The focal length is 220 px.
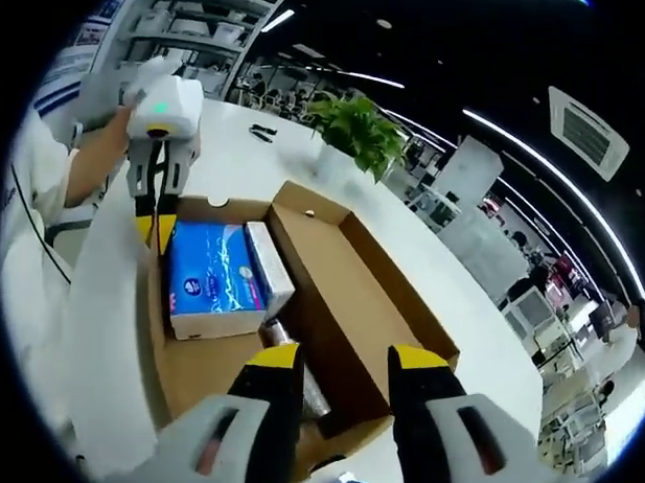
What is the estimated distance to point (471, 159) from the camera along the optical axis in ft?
13.219

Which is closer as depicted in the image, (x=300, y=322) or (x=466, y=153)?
(x=300, y=322)

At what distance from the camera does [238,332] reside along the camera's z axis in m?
0.218

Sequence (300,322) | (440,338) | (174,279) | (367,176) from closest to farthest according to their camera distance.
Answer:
(174,279), (300,322), (440,338), (367,176)

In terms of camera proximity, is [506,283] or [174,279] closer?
[174,279]

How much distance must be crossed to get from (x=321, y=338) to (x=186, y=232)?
19.3 centimetres

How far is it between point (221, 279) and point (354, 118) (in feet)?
2.027

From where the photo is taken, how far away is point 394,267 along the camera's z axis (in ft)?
1.069

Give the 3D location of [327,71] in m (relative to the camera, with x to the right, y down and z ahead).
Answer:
(0.036, -4.239, 4.295)

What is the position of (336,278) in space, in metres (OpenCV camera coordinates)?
(0.016, 0.043, 0.256)

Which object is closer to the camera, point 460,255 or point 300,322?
point 300,322

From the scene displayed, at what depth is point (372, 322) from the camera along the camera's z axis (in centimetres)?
23.2

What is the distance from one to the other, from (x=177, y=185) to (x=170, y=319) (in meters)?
0.135

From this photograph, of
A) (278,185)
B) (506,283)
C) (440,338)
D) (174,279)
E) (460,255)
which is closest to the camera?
(174,279)

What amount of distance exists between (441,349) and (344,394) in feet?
0.532

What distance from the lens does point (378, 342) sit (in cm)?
20.8

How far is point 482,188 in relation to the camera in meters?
3.933

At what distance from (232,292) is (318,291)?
0.085 m

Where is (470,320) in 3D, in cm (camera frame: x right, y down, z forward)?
(43.2, 23.1, 51.0)

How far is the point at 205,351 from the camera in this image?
0.610ft

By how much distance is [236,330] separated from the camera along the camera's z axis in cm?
21.2

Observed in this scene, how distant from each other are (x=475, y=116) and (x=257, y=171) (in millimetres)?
4072

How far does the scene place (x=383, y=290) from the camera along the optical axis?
1.052ft
